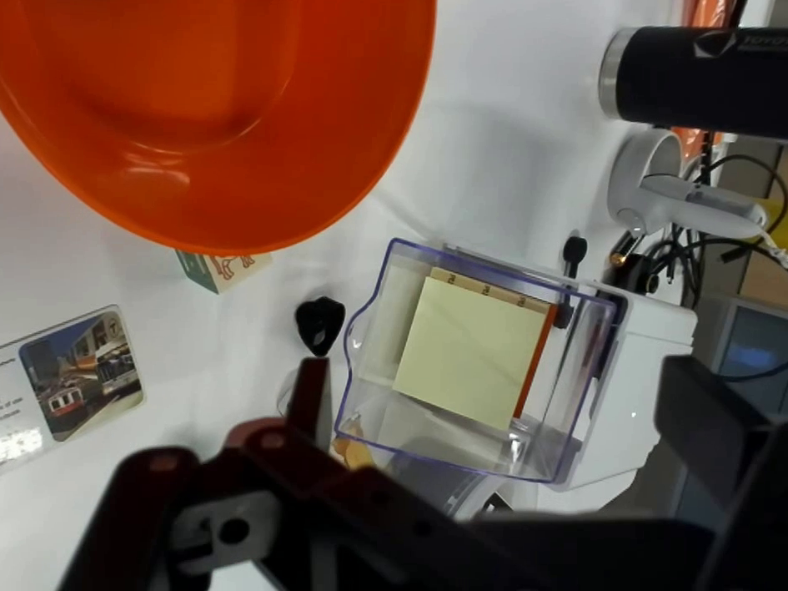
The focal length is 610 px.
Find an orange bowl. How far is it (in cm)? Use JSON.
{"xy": [194, 115], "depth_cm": 26.6}
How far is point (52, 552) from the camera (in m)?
0.289
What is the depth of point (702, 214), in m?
0.511
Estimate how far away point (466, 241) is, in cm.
43.5
